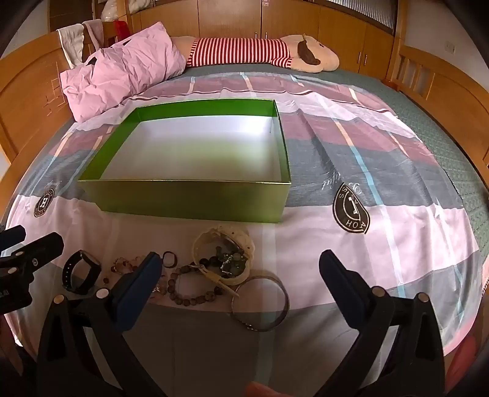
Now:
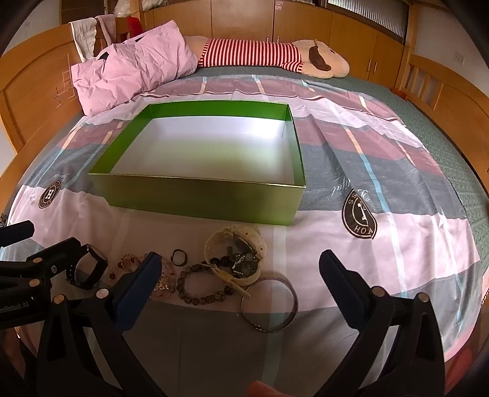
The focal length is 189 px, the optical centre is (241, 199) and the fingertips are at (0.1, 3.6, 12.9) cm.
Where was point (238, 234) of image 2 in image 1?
[224, 233]
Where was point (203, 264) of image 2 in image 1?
[191, 265]
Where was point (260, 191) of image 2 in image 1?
[246, 190]
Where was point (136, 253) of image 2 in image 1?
[128, 257]
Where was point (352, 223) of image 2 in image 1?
[343, 218]
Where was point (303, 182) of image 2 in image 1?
[289, 178]
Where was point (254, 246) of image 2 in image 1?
[241, 245]
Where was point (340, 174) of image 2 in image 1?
[330, 168]
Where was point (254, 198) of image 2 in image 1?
[240, 197]
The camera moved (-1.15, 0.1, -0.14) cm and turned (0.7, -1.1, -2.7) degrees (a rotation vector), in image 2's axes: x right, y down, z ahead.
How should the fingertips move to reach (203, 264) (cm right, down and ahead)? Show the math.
In image 1: (191, 265)
Lens distortion: too large to triangulate
Depth by eye ≈ 19.4 cm
Right of the camera ≈ -4.1 cm
Down from the camera ≈ 7.1 cm
From the fingertips = (right, down, depth) - fingertips = (-4.1, 7.1, 19.4) - (0.1, 3.6, 12.9) = (-4.2, 3.5, 6.5) cm
Is that point where the fingertips would close? no
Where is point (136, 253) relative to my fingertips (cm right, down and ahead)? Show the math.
In image 1: (128, 257)
Lens distortion: too large to triangulate
Depth by eye ≈ 20.1 cm
Right of the camera ≈ -12.9 cm
Down from the camera ≈ 6.8 cm
From the fingertips = (right, down, depth) - fingertips = (-12.9, 6.8, 20.1) - (0.1, 3.6, 12.9) = (-13.0, 3.2, 7.2) cm
Is that point where the fingertips would close? no
